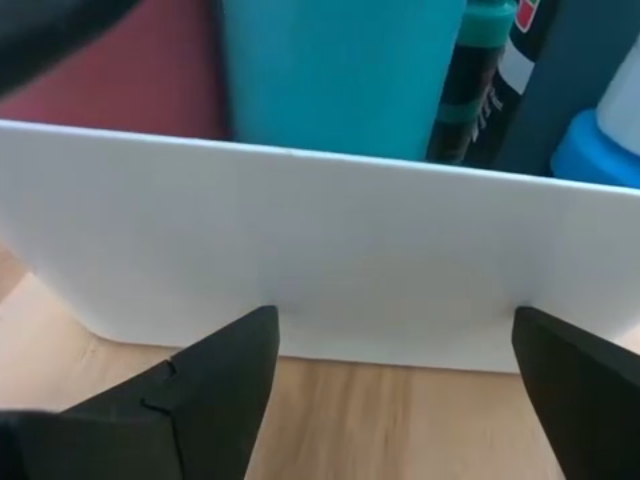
Q: How far off are the gripper fingertips from the teal bottle @ 339,64? (Unit: centimetres) Round it. Number only.
A: 6
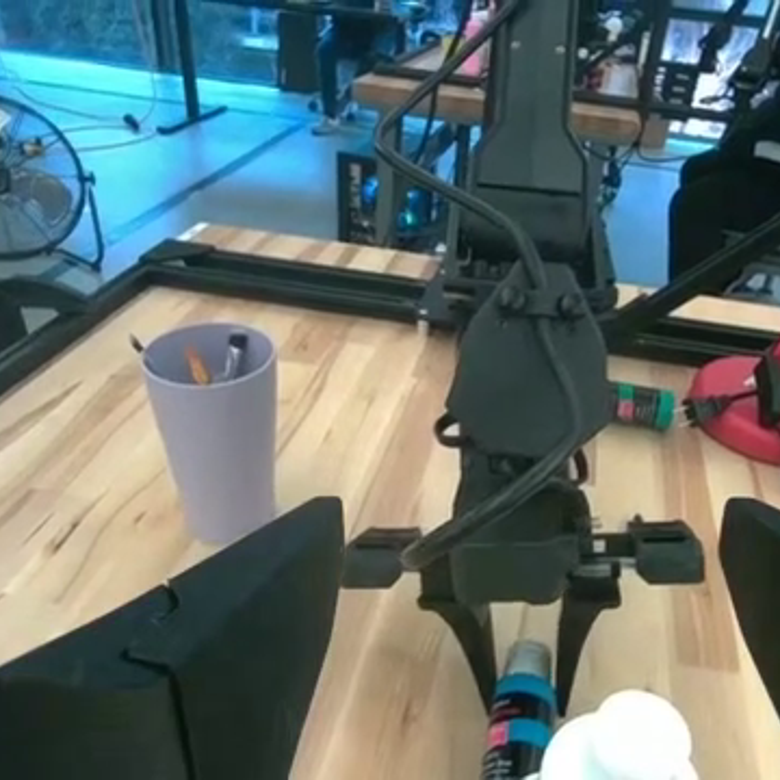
Q: How far off are the gripper fingertips from the bottle @ 525,694? (Unit: centimetres) Round it. Number only.
A: 26
